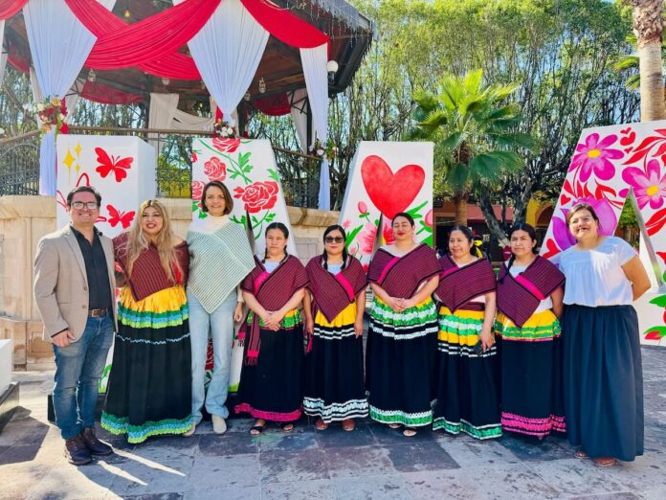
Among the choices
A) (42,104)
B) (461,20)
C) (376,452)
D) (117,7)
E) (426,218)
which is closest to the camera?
(376,452)

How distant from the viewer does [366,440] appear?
10.1 feet

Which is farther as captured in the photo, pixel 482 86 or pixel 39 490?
pixel 482 86

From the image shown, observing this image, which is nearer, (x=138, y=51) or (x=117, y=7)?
(x=138, y=51)

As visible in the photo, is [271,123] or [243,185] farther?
[271,123]

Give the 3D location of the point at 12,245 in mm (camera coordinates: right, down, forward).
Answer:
(-4381, -59, 6023)

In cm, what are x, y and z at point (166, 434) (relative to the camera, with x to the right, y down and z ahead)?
(-117, 130, 310)

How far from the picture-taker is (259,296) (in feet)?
10.5

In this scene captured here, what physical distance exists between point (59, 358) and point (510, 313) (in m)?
2.91

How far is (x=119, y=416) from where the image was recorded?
2.97m

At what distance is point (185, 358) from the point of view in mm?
3062

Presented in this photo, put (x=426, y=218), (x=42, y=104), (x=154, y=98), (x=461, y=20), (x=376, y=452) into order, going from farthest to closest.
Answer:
(x=461, y=20), (x=154, y=98), (x=42, y=104), (x=426, y=218), (x=376, y=452)

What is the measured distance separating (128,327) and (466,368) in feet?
7.64

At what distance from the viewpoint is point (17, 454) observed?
9.43 feet

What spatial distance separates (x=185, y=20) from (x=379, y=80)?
347 inches

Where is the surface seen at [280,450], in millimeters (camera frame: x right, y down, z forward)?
(-346, 1331, 2922)

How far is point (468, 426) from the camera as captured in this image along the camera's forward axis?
3150mm

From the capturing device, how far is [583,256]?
2867 mm

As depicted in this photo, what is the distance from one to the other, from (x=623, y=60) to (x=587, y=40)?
49.1 inches

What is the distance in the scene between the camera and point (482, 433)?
10.0ft

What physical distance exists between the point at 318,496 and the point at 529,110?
47.9 ft

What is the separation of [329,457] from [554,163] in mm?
14531

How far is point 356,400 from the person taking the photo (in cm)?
324
